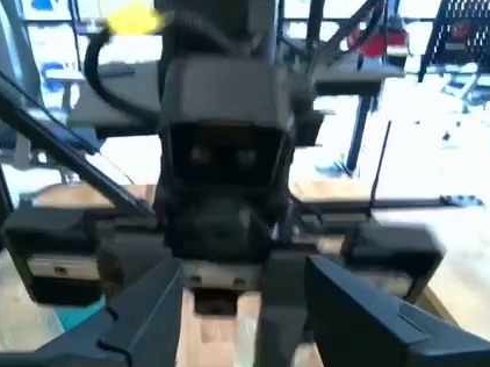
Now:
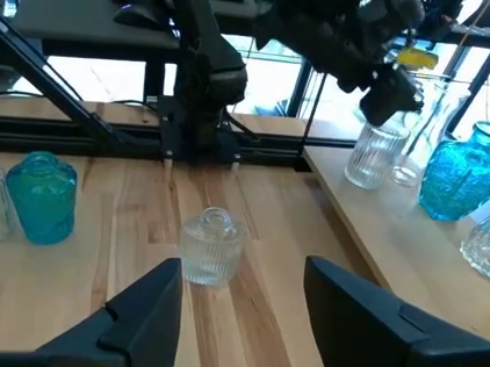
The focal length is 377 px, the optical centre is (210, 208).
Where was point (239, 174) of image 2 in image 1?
hidden
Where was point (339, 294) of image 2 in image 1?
on the gripper
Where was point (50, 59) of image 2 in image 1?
[104, 144]
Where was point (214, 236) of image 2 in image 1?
hidden
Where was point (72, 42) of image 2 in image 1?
[123, 126]
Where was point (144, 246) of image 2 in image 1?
[197, 347]
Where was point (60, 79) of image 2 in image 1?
[110, 164]
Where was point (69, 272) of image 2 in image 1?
out of view
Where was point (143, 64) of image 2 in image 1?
hidden
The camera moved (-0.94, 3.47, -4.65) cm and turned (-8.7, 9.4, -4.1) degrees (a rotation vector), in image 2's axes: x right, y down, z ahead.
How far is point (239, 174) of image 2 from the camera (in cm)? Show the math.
Match in image 1: hidden, so can't triangulate
Depth ≈ 60.1 cm
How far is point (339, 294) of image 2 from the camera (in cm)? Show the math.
Match in image 1: it moves with the camera, so can't triangulate
Depth ≈ 8.1 cm
